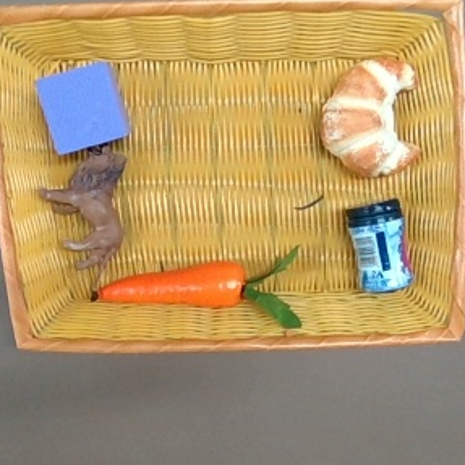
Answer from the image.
Is this statement false or true: the purple cube at pixel (83,106) is smaller than the basket at pixel (227,81) in real life?
true
Which way should the camera turn, left or right, for the purple cube at pixel (83,106) to leave the frame before whatever is at the centre of the current view does?
right
For a close-range photo scan at the same distance, which of the purple cube at pixel (83,106) or the basket at pixel (227,81) would take fewer shots to cover completely?
the purple cube
